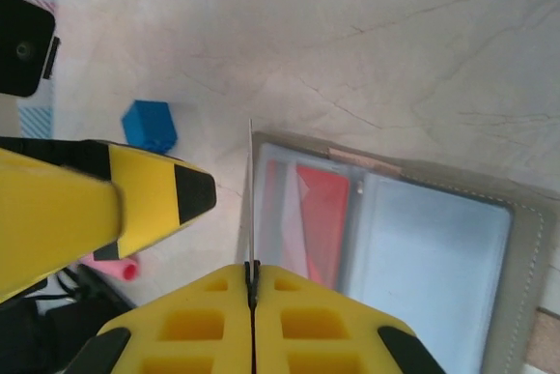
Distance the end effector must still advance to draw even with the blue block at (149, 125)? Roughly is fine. Approximately 218 millimetres.
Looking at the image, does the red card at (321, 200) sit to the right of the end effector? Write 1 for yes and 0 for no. 1
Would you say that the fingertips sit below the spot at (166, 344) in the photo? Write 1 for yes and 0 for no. 0.
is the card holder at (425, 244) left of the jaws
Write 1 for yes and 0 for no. 0
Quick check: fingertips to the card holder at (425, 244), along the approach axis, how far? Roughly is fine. Looks like 61 millimetres.
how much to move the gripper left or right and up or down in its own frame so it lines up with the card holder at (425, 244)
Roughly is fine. Shift 76 millimetres right and 40 millimetres down.
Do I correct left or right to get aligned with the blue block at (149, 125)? For the blue block at (149, 125), it's left.
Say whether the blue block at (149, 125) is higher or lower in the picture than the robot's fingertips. In the picture, the blue block at (149, 125) appears higher than the robot's fingertips.
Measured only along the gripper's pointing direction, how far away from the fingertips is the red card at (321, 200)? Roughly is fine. About 104 millimetres.
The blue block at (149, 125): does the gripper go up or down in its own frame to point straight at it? The gripper should go down.
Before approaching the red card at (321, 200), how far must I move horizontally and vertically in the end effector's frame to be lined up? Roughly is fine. Move the gripper 39 millimetres right and 47 millimetres down.
